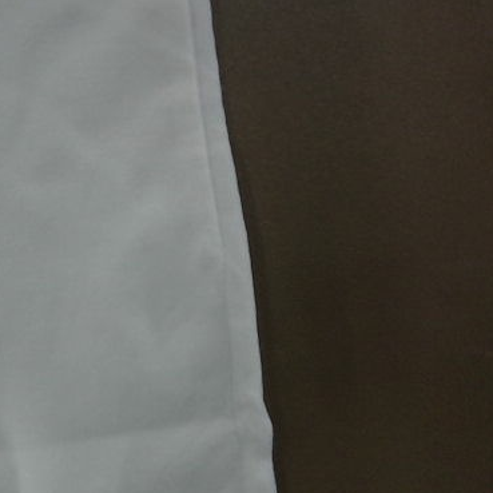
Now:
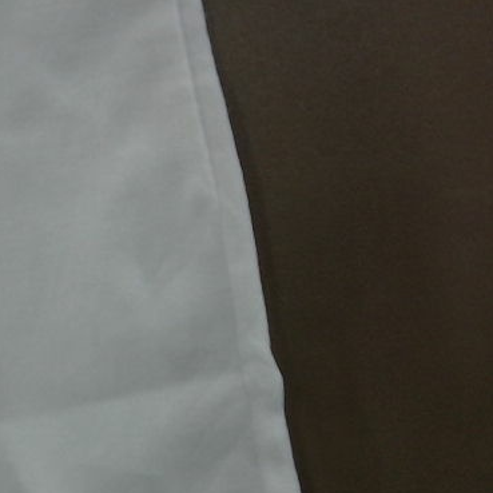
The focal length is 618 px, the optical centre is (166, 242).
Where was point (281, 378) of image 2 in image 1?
[271, 427]
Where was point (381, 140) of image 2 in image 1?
[375, 213]
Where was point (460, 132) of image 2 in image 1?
[447, 211]
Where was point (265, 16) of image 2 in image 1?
[276, 93]
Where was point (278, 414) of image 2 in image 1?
[266, 460]
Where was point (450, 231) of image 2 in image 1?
[434, 301]
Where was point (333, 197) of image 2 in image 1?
[328, 262]
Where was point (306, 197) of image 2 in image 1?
[304, 260]
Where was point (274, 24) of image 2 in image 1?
[284, 101]
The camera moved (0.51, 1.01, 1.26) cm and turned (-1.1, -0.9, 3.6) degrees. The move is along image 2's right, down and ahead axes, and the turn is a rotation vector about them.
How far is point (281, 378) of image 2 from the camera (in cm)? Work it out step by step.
In image 1: (271, 427)
Lens distortion: small
Without the rotation = (271, 427) rotated by (1.1, 0.9, -3.6) degrees = (291, 407)
Disparity in y = 407 − 378 = 29 px
Pixels from centre = 407 − 242 = 165 px
Depth = (focal length × move down − pixels from centre × move ahead) ÷ disparity = (618 × 1.01 − 165 × 1.26) ÷ 29 = (624.18 − 207.9) ÷ 29 = 416.28 ÷ 29 = 14.4 cm
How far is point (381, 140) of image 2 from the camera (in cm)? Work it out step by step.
In image 1: (375, 213)
Lens distortion: small
Without the rotation = (375, 213) rotated by (1.1, 0.9, -3.6) degrees = (384, 187)
Disparity in y = 187 − 140 = 47 px
Pixels from centre = 187 − 242 = -55 px
Depth = (focal length × move down − pixels from centre × move ahead) ÷ disparity = (618 × 1.01 − (-55) × 1.26) ÷ 47 = (624.18 − (-69.3)) ÷ 47 = 693.48 ÷ 47 = 14.8 cm
